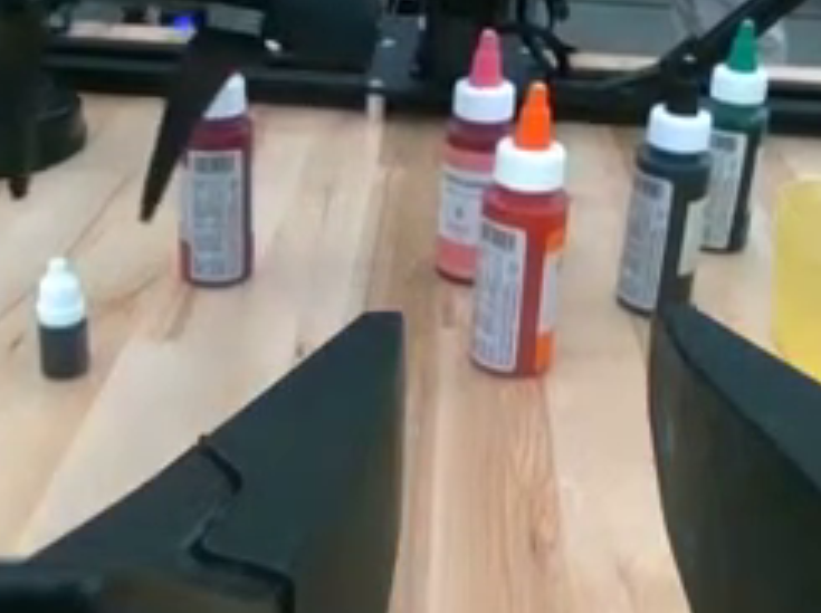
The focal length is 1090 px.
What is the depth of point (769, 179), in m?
0.689
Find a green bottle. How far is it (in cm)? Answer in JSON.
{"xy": [738, 78], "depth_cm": 54.6}
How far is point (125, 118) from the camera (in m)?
0.716
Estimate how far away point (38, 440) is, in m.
0.389
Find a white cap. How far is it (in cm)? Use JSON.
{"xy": [61, 299], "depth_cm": 41.9}
